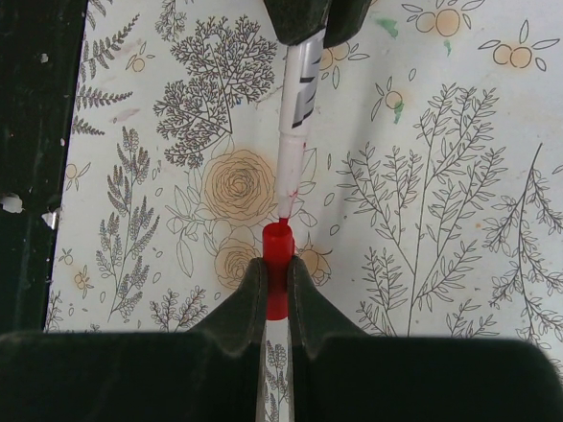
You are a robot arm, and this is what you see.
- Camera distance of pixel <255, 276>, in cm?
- About 12.2cm.
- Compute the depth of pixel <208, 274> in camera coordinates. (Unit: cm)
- About 20.2cm.
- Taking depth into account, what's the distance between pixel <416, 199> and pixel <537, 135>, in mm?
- About 60mm.
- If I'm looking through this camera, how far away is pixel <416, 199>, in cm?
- About 18.0cm.
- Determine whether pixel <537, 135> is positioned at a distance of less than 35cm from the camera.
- Yes.
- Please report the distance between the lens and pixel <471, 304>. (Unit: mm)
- About 175mm.
